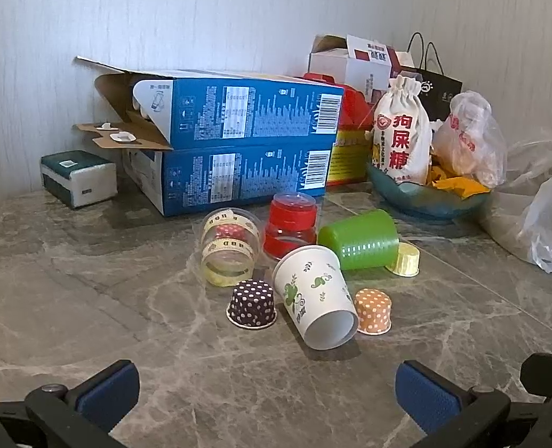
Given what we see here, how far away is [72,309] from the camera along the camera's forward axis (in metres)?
0.358

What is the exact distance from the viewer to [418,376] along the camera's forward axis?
117 millimetres

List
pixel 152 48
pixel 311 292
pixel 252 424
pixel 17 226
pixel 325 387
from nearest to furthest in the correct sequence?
pixel 252 424, pixel 325 387, pixel 311 292, pixel 17 226, pixel 152 48

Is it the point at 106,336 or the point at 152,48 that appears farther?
the point at 152,48

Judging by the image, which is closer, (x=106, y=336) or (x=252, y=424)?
(x=252, y=424)

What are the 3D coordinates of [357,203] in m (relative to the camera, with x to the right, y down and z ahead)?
(0.147, -0.039, 0.718)

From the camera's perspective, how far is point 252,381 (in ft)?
1.000

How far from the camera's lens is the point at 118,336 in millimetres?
333

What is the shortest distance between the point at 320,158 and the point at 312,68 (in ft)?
1.158

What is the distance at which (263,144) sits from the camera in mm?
615

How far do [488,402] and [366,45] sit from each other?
94.1 cm

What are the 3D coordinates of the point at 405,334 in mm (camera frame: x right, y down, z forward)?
(134, 110, 382)

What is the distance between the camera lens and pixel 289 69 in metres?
0.905

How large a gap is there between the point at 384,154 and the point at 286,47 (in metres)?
0.401

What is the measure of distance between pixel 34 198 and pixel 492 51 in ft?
3.721

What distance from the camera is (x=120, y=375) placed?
114 millimetres

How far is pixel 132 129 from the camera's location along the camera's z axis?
23.58 inches

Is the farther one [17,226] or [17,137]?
[17,137]

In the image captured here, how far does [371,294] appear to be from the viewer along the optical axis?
1.286ft

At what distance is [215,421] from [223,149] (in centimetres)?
40.7

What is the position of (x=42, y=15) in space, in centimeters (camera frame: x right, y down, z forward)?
(-40.0, -38.1, 54.1)

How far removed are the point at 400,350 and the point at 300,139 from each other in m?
0.403

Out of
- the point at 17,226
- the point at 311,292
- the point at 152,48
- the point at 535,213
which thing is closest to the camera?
the point at 311,292
